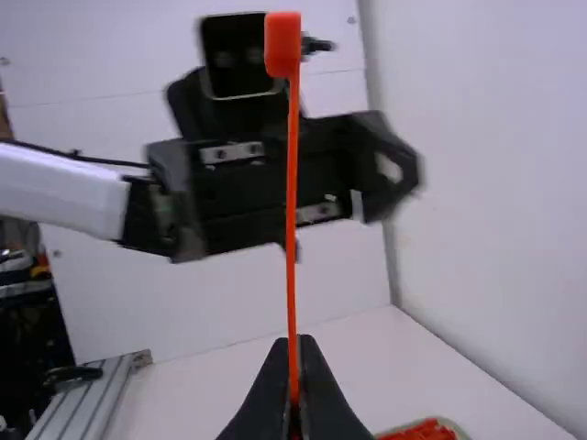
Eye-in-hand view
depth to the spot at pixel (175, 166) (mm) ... 157
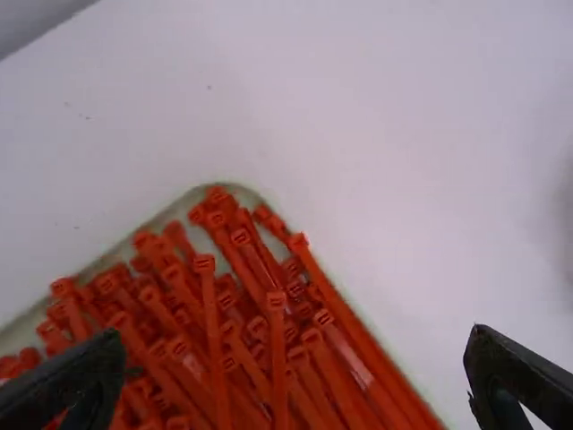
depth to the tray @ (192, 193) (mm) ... 184
